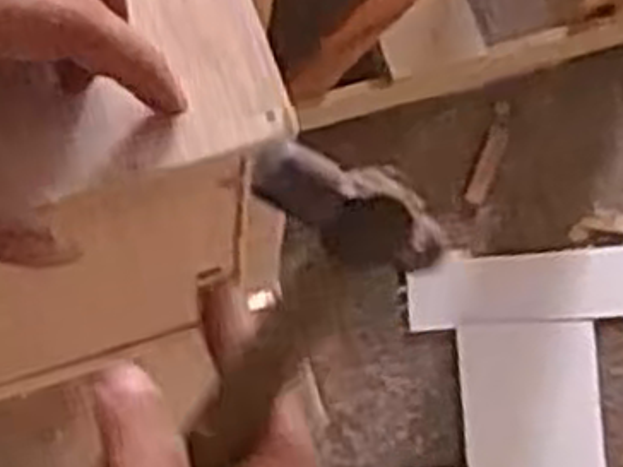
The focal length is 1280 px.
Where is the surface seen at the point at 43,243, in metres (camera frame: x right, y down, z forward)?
(-0.083, 0.003, 0.393)

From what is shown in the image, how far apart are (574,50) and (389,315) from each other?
15.51 inches

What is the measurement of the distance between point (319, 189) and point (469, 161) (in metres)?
1.208

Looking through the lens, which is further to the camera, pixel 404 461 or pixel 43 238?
pixel 404 461

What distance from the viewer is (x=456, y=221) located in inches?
59.95

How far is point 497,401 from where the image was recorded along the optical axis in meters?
1.461

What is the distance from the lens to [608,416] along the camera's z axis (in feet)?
4.830

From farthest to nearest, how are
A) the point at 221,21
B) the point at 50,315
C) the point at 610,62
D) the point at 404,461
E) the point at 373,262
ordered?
the point at 610,62 > the point at 404,461 > the point at 50,315 > the point at 221,21 > the point at 373,262

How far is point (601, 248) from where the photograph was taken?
1.529 meters

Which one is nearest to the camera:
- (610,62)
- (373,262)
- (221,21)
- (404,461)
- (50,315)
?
(373,262)

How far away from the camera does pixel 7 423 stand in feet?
2.364

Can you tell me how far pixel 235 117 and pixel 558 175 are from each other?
3.918ft

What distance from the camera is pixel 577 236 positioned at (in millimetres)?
1537

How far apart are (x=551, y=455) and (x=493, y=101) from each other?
1.413ft

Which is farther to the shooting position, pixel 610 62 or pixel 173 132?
pixel 610 62

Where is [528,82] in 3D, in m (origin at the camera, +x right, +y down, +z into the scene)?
(0.267, -0.186, 1.590)

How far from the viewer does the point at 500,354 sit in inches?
58.42

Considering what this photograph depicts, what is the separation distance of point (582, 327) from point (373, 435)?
27.4 centimetres

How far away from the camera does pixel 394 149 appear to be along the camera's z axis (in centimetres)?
154.9

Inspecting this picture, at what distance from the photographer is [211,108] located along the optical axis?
0.410 meters

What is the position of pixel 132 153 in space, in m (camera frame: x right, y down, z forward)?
(-0.057, -0.025, 0.405)

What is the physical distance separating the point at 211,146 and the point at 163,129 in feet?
0.053

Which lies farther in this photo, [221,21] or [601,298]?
[601,298]
